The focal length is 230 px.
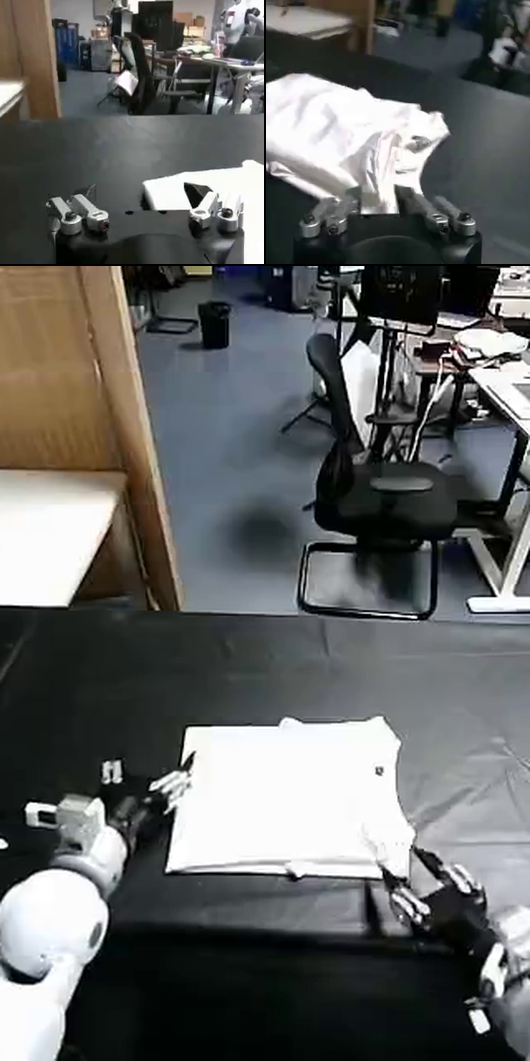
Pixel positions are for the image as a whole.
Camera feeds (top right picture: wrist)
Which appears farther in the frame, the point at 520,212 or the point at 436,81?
the point at 436,81

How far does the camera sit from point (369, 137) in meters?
0.291

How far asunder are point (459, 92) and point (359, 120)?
315 millimetres

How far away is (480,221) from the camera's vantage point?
266mm

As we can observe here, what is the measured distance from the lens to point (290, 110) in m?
0.321

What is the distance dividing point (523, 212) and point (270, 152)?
0.304 meters

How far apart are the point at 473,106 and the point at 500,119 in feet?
0.193

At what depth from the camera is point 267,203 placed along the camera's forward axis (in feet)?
0.746

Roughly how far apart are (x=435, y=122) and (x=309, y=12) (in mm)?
1161

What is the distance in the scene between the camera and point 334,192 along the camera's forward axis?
0.776 ft

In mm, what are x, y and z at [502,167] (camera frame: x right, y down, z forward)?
(149, 51, 355)

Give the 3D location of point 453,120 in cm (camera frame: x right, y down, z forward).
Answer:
(10.0, -2.0, 44.5)

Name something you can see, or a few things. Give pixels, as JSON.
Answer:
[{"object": "T-shirt", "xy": [377, 194]}]

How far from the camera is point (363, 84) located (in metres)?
0.515

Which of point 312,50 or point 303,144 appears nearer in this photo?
point 303,144

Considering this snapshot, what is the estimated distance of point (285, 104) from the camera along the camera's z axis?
33.3cm

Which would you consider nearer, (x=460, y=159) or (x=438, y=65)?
(x=460, y=159)

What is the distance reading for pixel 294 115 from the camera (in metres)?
0.313
